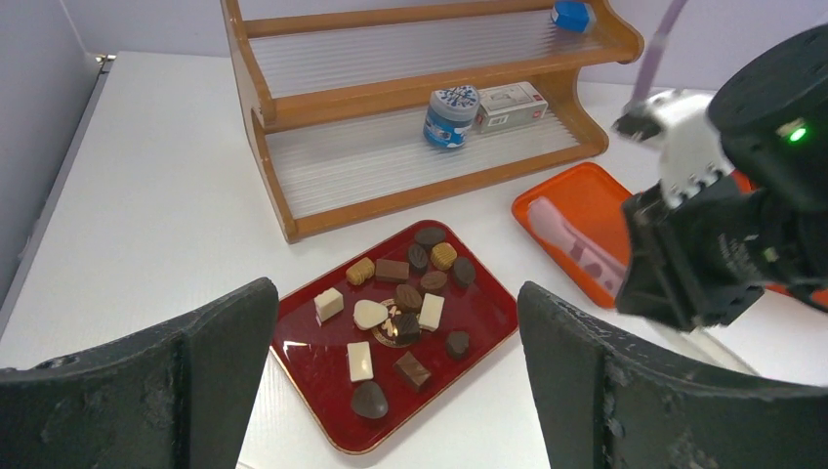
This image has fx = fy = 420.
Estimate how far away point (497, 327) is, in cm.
45.9
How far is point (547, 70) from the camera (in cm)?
49.4
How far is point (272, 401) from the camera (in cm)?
38.4
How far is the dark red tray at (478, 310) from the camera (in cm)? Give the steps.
Actual span: about 16.6 cm
Edges: (337, 268), (440, 392)
Span in the image = sqrt((440 - 337)^2 + (392 - 268)^2) = 161 px
Depth = focal length * actual span / span in the image = 420 * 16.6 / 161 = 43.3 cm
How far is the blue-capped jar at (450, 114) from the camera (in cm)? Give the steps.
Actual span: about 6.0 cm
Edges: (428, 110), (473, 120)
Span in the image = sqrt((473 - 428)^2 + (120 - 110)^2) = 46 px
Depth = focal length * actual span / span in the image = 420 * 6.0 / 46 = 54.8 cm
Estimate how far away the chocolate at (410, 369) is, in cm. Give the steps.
Actual span: about 3.3 cm
Edges: (399, 359), (424, 383)
Span in the image = sqrt((424 - 399)^2 + (383 - 359)^2) = 35 px
Depth = focal length * actual span / span in the image = 420 * 3.3 / 35 = 39.6 cm
